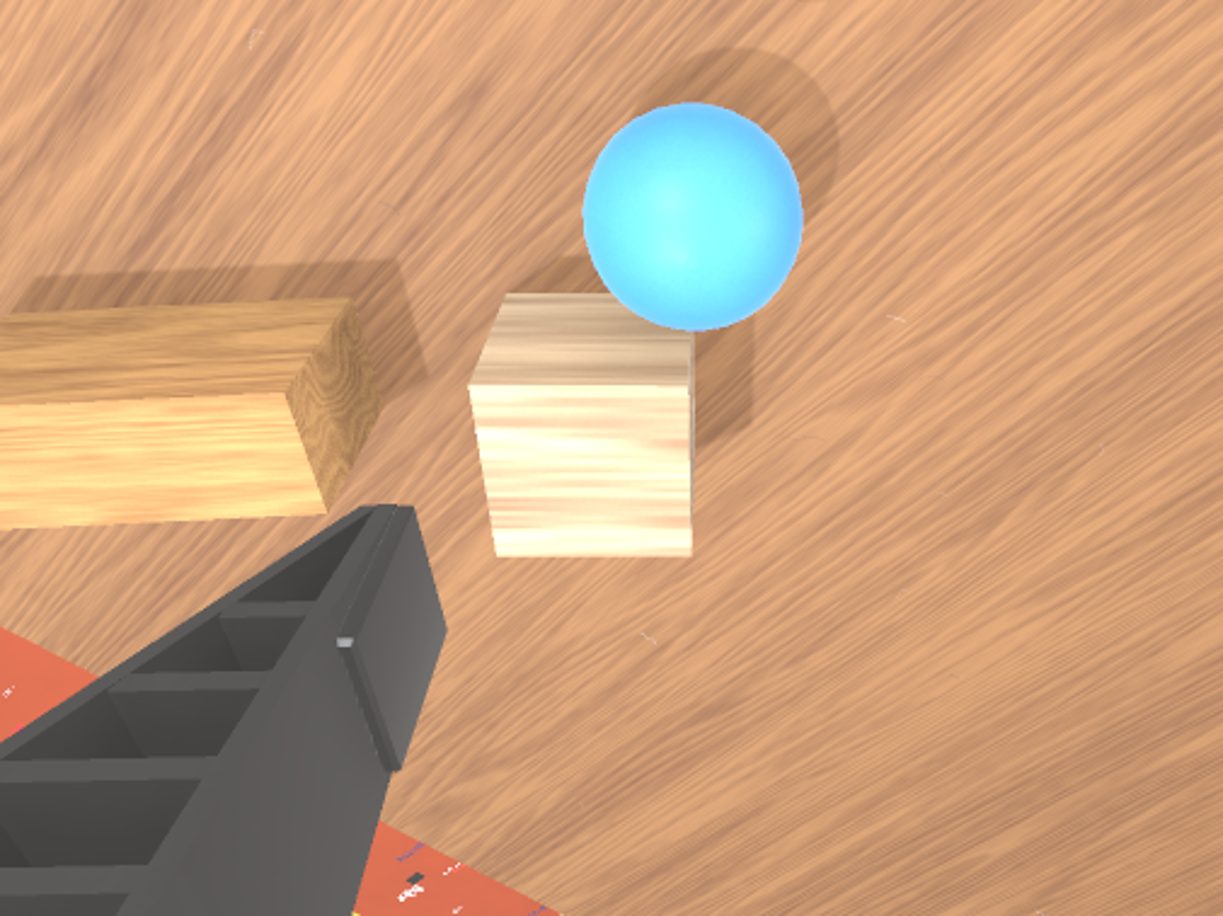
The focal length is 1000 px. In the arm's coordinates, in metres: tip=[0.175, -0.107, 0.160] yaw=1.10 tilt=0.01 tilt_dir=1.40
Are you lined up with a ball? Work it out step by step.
Ball: at (693, 216)
Spot straight below the gripper: (787, 177)
Error right in the image: about -0.019 m
Error up in the image: about -0.002 m
Image right, in the arm's axes = (cos(yaw), sin(yaw)) = (cos(1.10), sin(1.10)) = (0.454, 0.891)
Image up, in the arm's axes = (-sin(yaw), cos(yaw)) = (-0.891, 0.454)
Move = error right * image right + error up * image up = -0.019 * (0.454, 0.891) + (-0.002) * (-0.891, 0.454) = (-0.007, -0.018) m
Target = tip + move = (0.175, -0.107) + (-0.007, -0.018) = (0.168, -0.125) m
Length of the move = sqrt((-0.007)^2 + (-0.018)^2) = 0.019 m
Lined up (within 0.02 m)? 0.019 < 0.02, so yes
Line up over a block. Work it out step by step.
Block: at (584, 427)
Spot straight below the gripper: (787, 177)
Error right in the image: about -0.044 m
Error up in the image: about -0.047 m
Image right, in the arm's axes = (cos(yaw), sin(yaw)) = (cos(1.10), sin(1.10)) = (0.454, 0.891)
Image up, in the arm's axes = (-sin(yaw), cos(yaw)) = (-0.891, 0.454)
Move = error right * image right + error up * image up = -0.044 * (0.454, 0.891) + (-0.047) * (-0.891, 0.454) = (0.022, -0.061) m
Target = tip + move = (0.175, -0.107) + (0.022, -0.061) = (0.197, -0.168) m
Length of the move = sqrt(0.022^2 + (-0.061)^2) = 0.065 m
Lined up to begin with (within 0.02 m)? 0.065 >= 0.02, so no
